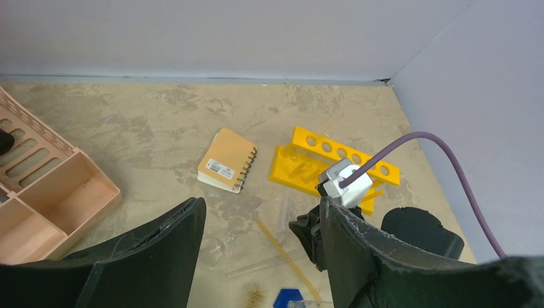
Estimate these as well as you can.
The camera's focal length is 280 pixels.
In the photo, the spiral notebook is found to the left of the gripper.
